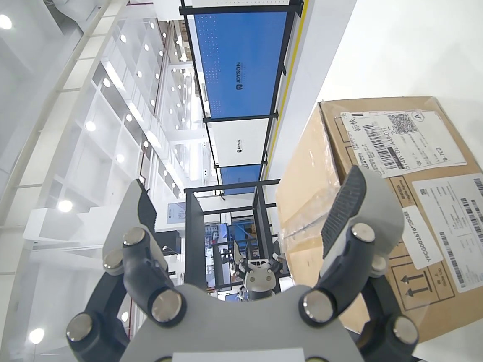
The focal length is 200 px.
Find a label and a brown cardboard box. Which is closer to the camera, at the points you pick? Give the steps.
Label: pixel (421, 246), depth ~ 17.2 cm
Brown cardboard box: pixel (324, 156), depth ~ 23.9 cm
Compare the depths: 17.2 < 23.9
Answer: label
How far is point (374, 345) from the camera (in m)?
0.06
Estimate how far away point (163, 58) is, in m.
5.75
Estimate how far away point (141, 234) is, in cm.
7.8
